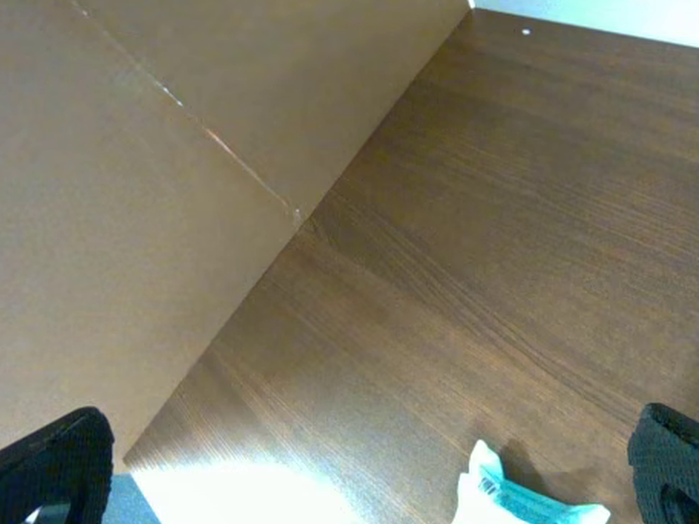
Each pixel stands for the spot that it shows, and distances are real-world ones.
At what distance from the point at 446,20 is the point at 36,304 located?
0.63 metres

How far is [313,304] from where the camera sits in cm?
63.3

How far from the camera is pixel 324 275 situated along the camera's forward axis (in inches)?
25.46

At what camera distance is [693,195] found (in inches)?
18.57

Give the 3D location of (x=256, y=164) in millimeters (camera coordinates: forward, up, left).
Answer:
(611, 117, 111)

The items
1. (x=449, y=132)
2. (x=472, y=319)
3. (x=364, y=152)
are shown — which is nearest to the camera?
(x=472, y=319)

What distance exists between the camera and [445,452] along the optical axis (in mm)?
480

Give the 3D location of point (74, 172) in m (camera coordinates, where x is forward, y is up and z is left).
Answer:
(0.484, 0.084, 0.256)

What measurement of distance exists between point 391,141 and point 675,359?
44.1 centimetres

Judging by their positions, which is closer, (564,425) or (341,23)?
(564,425)

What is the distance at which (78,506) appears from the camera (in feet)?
0.28

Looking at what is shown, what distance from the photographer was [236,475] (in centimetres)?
57.7

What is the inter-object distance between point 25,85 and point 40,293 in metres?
0.20

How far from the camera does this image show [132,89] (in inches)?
19.09

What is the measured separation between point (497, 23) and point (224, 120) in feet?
1.39

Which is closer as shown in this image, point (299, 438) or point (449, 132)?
point (299, 438)

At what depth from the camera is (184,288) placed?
2.038 ft

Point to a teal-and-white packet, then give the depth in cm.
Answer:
(528, 507), 40.7 cm
